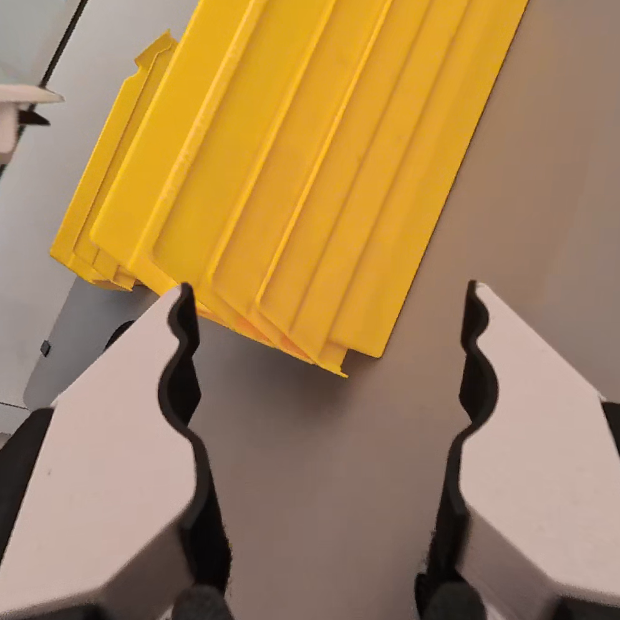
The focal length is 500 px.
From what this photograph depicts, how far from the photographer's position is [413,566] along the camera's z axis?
0.236m

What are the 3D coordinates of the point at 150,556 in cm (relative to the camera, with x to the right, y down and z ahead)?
(-2.1, 3.2, 6.6)

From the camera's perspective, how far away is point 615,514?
0.067m

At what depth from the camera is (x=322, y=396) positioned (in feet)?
1.073

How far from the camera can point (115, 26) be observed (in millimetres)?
2925

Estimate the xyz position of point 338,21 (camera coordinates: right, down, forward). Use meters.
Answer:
(0.014, -0.131, 0.235)

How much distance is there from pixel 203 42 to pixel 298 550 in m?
0.274

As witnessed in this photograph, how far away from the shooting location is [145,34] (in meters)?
3.010

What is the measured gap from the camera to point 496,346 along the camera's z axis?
10.2 cm

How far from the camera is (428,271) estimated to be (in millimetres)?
300

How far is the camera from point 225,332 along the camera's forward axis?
452 mm

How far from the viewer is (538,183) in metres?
0.266

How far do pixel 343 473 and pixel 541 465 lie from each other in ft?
0.748

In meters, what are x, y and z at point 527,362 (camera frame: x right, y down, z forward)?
(0.044, 0.011, 0.097)

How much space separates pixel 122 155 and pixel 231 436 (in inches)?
17.04
